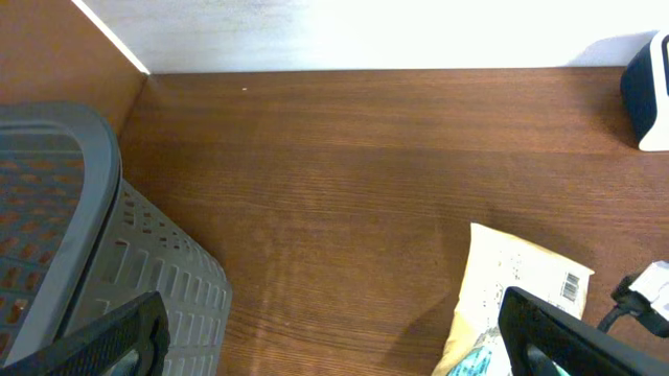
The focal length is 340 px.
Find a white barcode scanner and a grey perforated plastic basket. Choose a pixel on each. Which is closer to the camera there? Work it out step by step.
White barcode scanner: at (644, 83), depth ≈ 41.9 cm
Grey perforated plastic basket: at (100, 252), depth ≈ 18.2 cm
Depths: 18.2 < 41.9
Answer: grey perforated plastic basket
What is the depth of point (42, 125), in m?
0.23
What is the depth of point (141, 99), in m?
0.64
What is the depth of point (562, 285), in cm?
34.0
